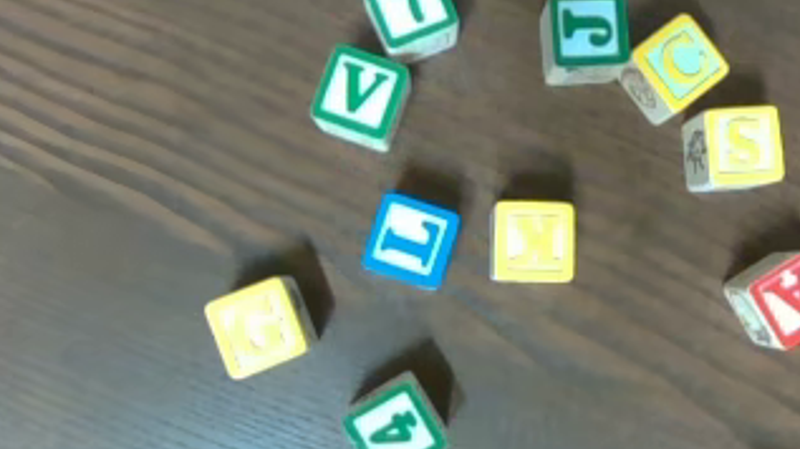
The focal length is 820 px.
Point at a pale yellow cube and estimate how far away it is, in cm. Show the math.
Pixel: (730, 137)
Edge pixels: (685, 152), (781, 144)
Apparent span = √((781 − 685)² + (152 − 144)²) = 96 px
Real span ≈ 3.7 cm
Distance = focal length × real span / apparent span = 820 × 3.7 / 96 = 31.6 cm
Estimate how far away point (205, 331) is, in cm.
32.9
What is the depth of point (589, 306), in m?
0.343
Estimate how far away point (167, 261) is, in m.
0.330
